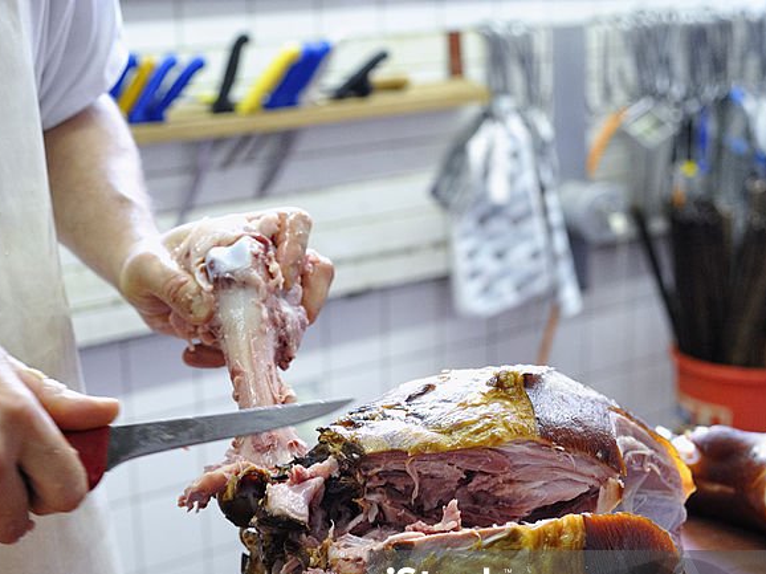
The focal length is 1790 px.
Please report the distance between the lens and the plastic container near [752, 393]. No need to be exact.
2.09 meters
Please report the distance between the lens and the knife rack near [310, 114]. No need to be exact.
2.06 meters
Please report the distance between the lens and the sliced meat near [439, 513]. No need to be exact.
1.28 meters
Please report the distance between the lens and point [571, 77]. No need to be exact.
2.38 meters
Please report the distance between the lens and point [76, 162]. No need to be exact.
1.54 meters
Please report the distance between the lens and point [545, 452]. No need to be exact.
1.24 meters
